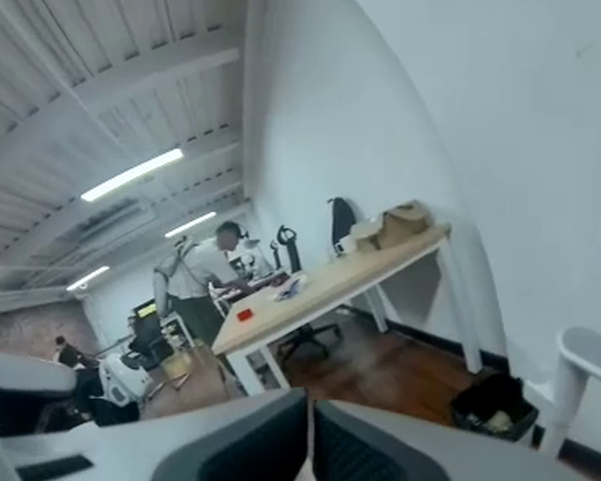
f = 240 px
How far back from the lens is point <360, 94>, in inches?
42.8 in or so.
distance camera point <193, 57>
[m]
Point <193, 57> sits about 1.780 m away.
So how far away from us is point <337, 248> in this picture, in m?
The camera is 1.487 m from point <337, 248>.
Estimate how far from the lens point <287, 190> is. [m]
Maybe 2.864 m.
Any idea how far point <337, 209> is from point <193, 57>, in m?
Roughly 1.801 m in a straight line.
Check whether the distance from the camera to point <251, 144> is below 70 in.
Nope
